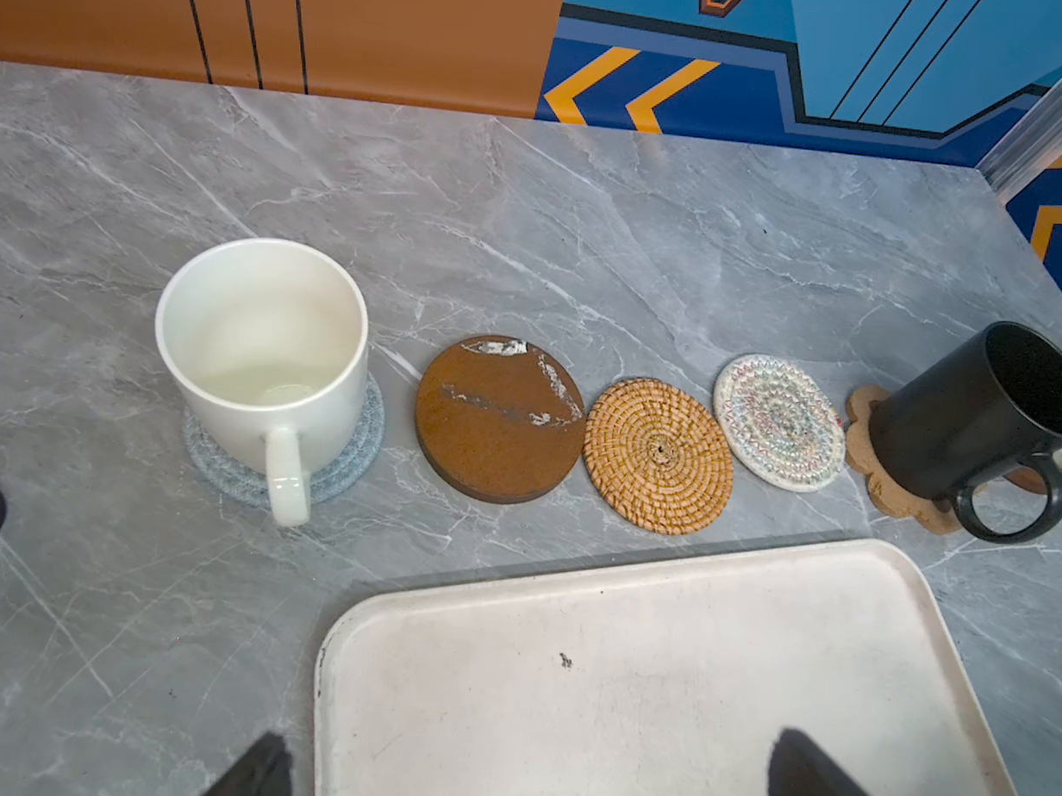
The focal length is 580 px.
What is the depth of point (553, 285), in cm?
43.9
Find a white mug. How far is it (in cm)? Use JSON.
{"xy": [262, 348], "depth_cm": 30.5}
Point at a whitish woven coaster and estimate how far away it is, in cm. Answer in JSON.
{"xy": [782, 420], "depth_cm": 42.6}
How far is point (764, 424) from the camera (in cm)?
42.1
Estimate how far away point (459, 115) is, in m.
0.50
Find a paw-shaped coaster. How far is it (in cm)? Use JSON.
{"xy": [892, 488], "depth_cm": 42.3}
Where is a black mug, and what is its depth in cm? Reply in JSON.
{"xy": [982, 416], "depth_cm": 36.0}
